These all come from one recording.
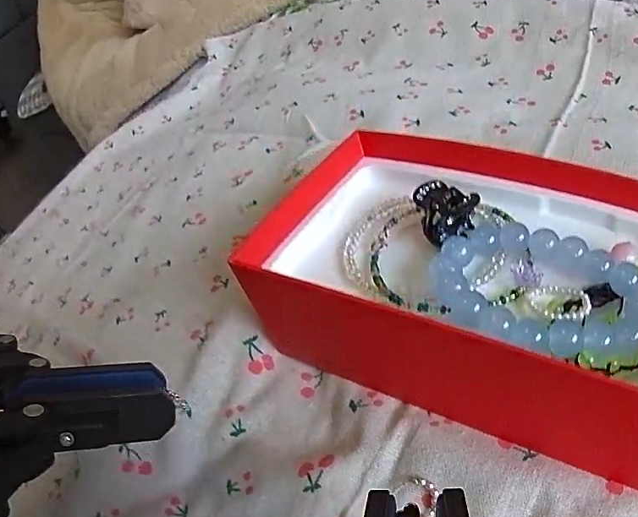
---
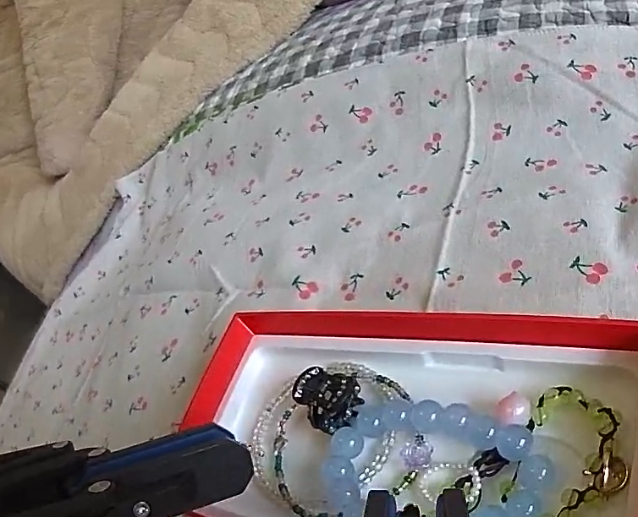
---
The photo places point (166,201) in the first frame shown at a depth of 360 mm.
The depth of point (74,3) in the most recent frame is 634 mm.
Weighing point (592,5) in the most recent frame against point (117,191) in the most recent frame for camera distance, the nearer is point (592,5) in the most recent frame.
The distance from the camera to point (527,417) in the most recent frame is 149 mm.
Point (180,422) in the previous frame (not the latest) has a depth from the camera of 211 mm.
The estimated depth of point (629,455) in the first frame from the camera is 125 mm.
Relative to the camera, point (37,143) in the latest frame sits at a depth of 702 mm.
